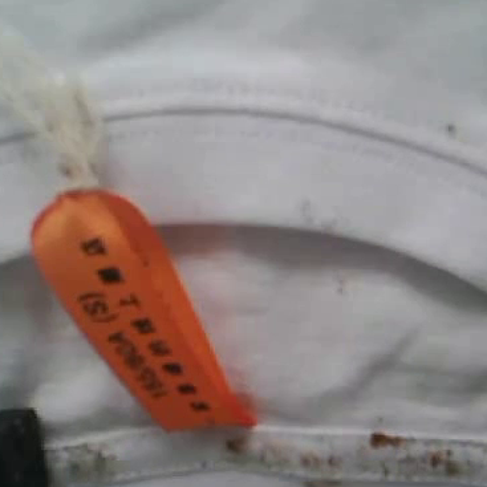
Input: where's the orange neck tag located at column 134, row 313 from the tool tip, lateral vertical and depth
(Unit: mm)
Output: Left: 27mm, then up: 32mm, then back: 9mm.
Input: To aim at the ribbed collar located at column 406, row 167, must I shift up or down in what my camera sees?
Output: Up.
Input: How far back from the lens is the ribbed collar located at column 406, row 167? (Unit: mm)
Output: 104mm.
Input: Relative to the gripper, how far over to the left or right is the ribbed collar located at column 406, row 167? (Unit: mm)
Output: Right: 16mm.
